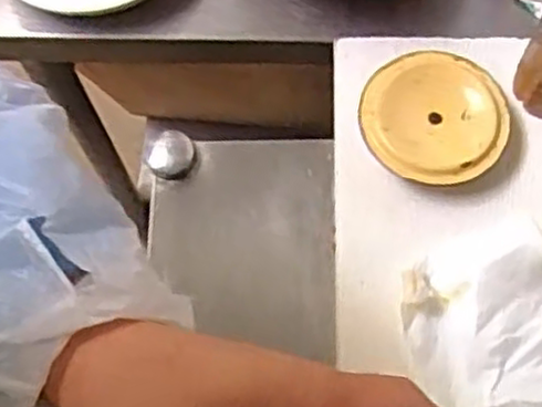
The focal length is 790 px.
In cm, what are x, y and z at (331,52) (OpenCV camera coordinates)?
(5.2, -12.8, 66.0)

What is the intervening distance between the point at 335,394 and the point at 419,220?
13.94 inches

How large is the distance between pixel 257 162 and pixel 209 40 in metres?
0.120

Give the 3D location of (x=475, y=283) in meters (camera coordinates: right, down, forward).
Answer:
(0.146, 0.057, 0.556)

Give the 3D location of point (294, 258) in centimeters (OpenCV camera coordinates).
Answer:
(2.0, 4.2, 61.8)

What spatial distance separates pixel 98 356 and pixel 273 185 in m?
0.386

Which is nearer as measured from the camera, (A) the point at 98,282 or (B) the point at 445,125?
(A) the point at 98,282

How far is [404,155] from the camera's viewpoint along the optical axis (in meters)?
0.585

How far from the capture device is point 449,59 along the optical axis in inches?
24.30

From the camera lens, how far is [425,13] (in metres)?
0.670

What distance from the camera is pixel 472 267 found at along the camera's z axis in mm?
561

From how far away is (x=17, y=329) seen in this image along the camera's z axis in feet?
0.845

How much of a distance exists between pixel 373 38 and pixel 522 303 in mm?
253

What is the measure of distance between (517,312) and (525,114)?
164 mm

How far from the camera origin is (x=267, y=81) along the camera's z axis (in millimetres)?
1009

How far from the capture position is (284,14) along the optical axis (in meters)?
0.681

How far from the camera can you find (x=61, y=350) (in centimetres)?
26.0

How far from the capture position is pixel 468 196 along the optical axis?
605 mm

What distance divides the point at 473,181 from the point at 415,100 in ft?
0.258
